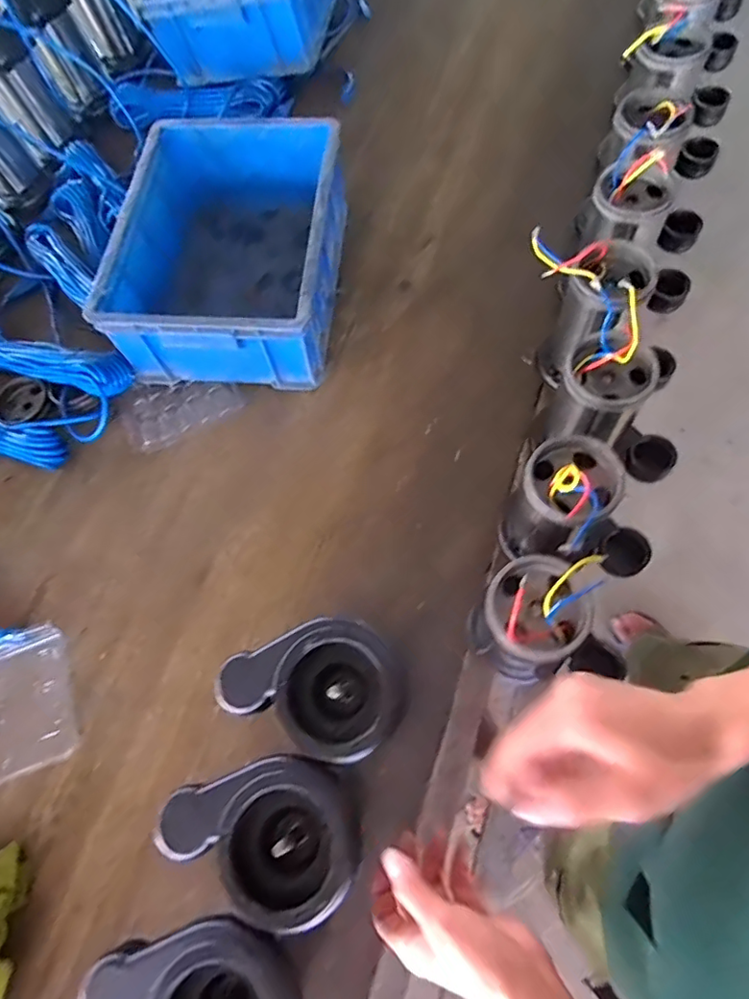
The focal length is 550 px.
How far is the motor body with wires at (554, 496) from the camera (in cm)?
58.3
